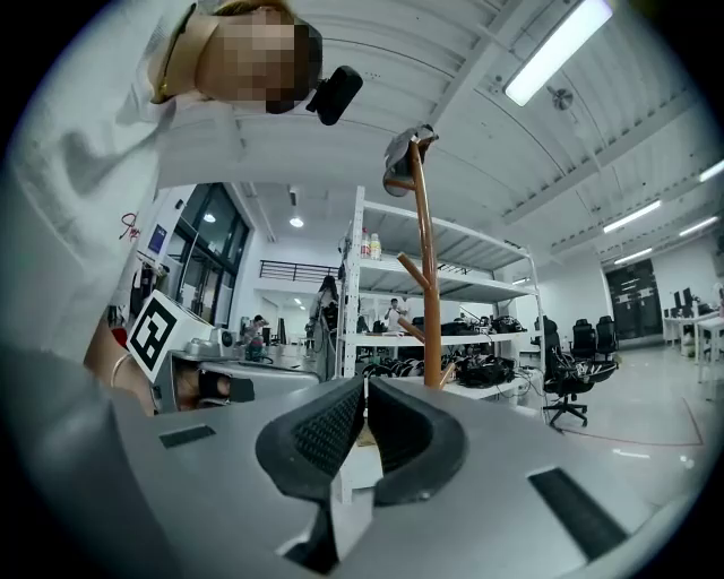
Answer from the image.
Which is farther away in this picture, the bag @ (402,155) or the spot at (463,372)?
Farther: the spot at (463,372)

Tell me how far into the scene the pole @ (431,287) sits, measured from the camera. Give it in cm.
Maybe 32.5 centimetres.

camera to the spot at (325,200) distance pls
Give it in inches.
Maybe 185.2 inches.

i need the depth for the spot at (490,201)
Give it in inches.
80.1 inches or so.

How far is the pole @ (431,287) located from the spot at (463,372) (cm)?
I'd say 129.0 centimetres.

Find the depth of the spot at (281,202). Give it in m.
Its depth is about 4.736 metres.

